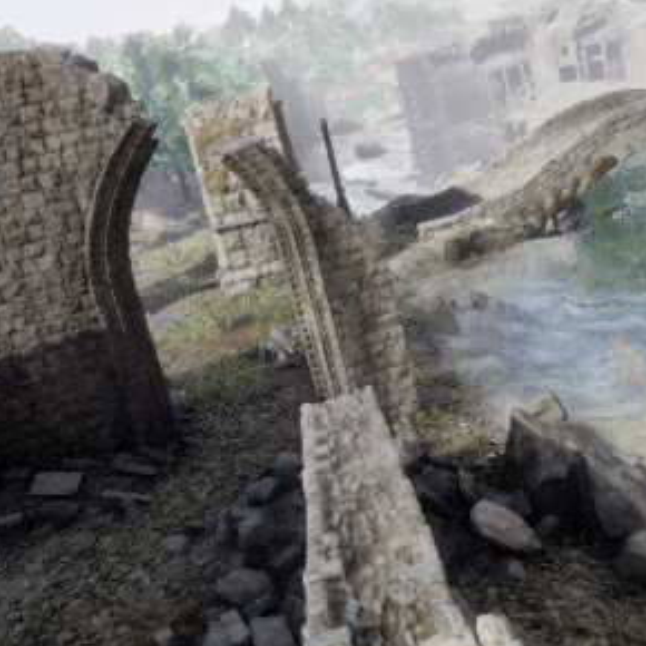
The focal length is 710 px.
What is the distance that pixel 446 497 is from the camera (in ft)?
33.9

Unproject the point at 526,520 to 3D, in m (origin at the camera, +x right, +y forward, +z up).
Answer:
(2.86, 10.23, -2.63)

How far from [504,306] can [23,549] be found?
1293 cm

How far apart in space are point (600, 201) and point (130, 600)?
2872 centimetres

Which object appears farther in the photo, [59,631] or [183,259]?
[183,259]

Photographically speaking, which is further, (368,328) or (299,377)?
(299,377)

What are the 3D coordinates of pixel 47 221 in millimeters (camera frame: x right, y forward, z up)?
(-4286, 11487, 1685)

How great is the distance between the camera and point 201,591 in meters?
9.50

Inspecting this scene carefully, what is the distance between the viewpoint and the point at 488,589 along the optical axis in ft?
29.3

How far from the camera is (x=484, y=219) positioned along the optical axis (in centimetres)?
2512

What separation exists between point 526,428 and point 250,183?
5.92 meters

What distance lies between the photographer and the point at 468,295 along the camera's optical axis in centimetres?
2045

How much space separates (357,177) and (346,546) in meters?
59.5

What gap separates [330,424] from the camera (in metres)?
8.76

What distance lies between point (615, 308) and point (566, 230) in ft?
19.8

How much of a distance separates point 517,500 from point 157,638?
4924 mm

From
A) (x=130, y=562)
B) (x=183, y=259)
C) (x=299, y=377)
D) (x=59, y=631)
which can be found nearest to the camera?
(x=59, y=631)

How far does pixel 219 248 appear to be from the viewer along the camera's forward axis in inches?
923

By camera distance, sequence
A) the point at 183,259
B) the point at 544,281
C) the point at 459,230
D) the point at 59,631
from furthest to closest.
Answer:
1. the point at 183,259
2. the point at 459,230
3. the point at 544,281
4. the point at 59,631

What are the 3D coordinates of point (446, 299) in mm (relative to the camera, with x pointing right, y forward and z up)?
(3705, 20988, 812)

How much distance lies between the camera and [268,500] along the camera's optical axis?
10567 mm

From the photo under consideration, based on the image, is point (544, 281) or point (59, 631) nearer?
point (59, 631)

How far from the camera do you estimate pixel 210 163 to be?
21.7m
